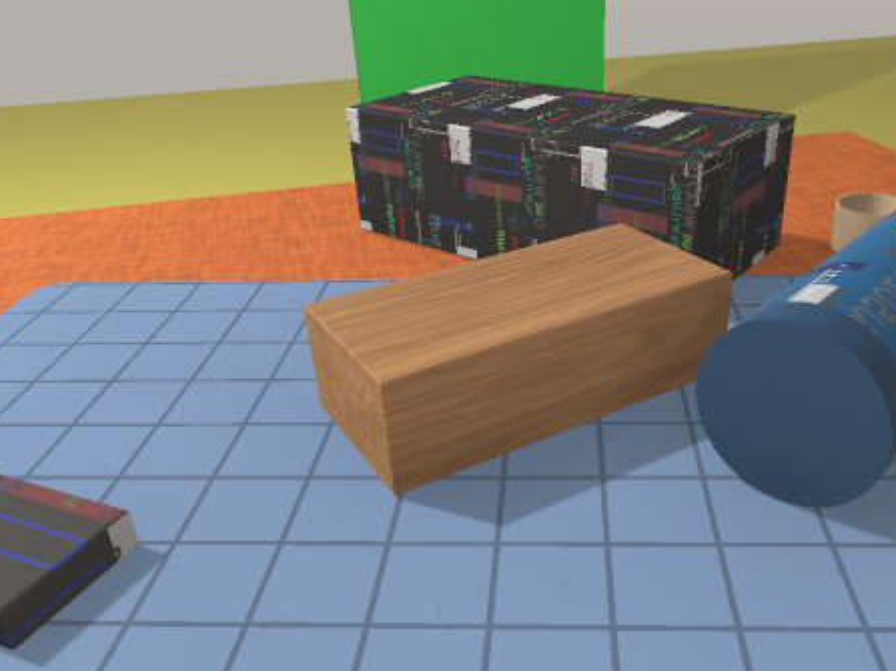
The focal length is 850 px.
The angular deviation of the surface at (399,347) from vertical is 90°.
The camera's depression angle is 27°.
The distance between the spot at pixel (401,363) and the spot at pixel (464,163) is 19.1cm.
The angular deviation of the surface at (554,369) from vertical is 0°.
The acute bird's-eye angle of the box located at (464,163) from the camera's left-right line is 42°.
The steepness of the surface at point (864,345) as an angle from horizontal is 32°.
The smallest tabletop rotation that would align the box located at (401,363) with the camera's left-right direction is 28°.
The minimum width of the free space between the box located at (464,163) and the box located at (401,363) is 1.2cm.
